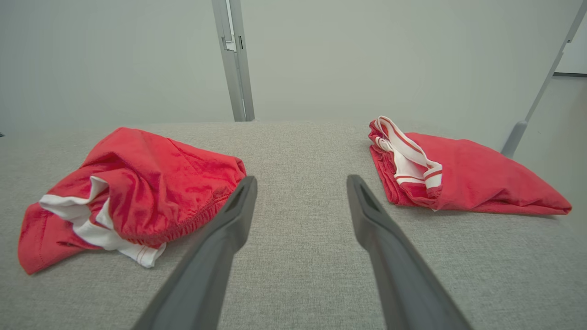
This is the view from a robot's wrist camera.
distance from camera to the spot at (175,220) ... 188 mm
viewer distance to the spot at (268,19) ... 637 mm
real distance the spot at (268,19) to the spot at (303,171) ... 544 mm
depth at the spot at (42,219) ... 210 mm
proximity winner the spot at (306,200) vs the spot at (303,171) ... the spot at (306,200)
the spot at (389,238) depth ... 72 mm
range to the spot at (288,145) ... 366 mm
